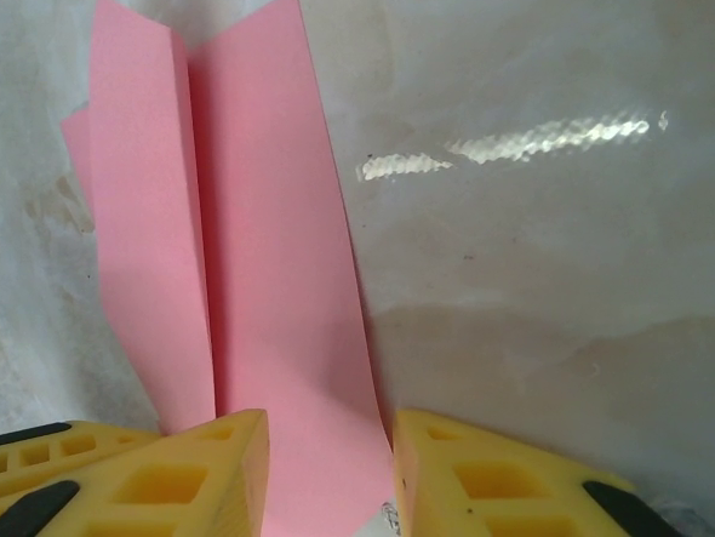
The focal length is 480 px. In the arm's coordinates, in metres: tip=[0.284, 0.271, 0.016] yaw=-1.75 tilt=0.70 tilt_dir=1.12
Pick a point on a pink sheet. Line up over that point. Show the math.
Pink sheet: pixel (286, 321)
Where the gripper would land: (353, 414)
Error right in the picture ≈ -0.018 m
Error up in the picture ≈ 0.016 m
Picture right, in the arm's axes = (cos(yaw), sin(yaw)) = (cos(-1.75), sin(-1.75)) = (-0.178, -0.984)
Picture up, in the arm's axes = (-sin(yaw), cos(yaw)) = (0.984, -0.178)
Move = error right · picture right + error up · picture up = -0.018 · (-0.178, -0.984) + 0.016 · (0.984, -0.178) = (0.019, 0.015) m
Goal = tip + move = (0.284, 0.271) + (0.019, 0.015) = (0.303, 0.286) m
Length of the move = √(0.019² + 0.015²) = 0.024 m
Lined up before moving (within 0.02 m)? 0.024 ≥ 0.02, so no
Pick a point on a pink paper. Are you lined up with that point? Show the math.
Pink paper: pixel (143, 166)
Where the gripper would land: (353, 414)
Error right in the picture ≈ -0.063 m
Error up in the picture ≈ 0.046 m
Picture right, in the arm's axes = (cos(yaw), sin(yaw)) = (cos(-1.75), sin(-1.75)) = (-0.178, -0.984)
Picture up, in the arm's axes = (-sin(yaw), cos(yaw)) = (0.984, -0.178)
Move = error right · picture right + error up · picture up = -0.063 · (-0.178, -0.984) + 0.046 · (0.984, -0.178) = (0.056, 0.054) m
Goal = tip + move = (0.284, 0.271) + (0.056, 0.054) = (0.340, 0.325) m
Length of the move = √(0.056² + 0.054²) = 0.078 m
Lined up (within 0.02 m)? 0.078 ≥ 0.02, so no
